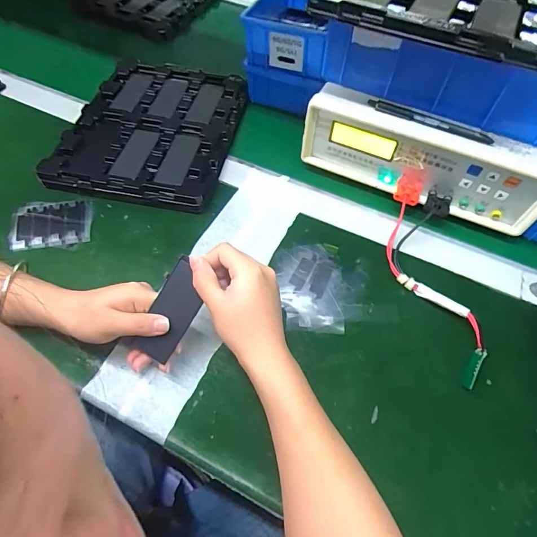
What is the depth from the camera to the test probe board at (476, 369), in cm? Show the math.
Opposite edges: (482, 349), (465, 388)
Real size across the line of sight ≈ 4.1 cm
Size in the image = √((482 − 465)² + (388 − 349)²) = 43 px
Focal length ≈ 360 px
Distance = focal length × real size ÷ size in the image = 360 × 4.1 ÷ 43 = 34.3 cm
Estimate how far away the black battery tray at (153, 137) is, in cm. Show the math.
Opposite edges: (37, 165), (213, 194)
Real size across the line of sight ≈ 26.1 cm
Size in the image = √((213 − 37)² + (194 − 165)²) = 178 px
Distance = focal length × real size ÷ size in the image = 360 × 26.1 ÷ 178 = 52.8 cm
